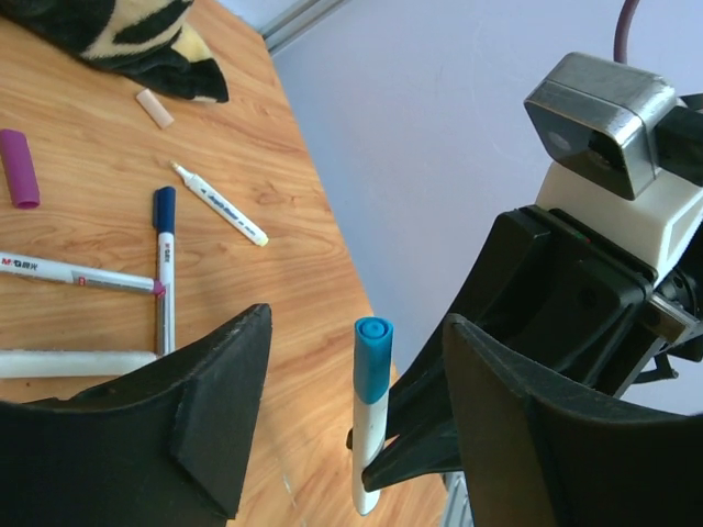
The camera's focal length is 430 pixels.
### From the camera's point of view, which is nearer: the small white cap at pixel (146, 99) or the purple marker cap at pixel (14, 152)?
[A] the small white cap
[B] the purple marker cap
B

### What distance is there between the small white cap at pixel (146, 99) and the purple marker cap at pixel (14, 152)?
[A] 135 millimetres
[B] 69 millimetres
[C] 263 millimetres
A

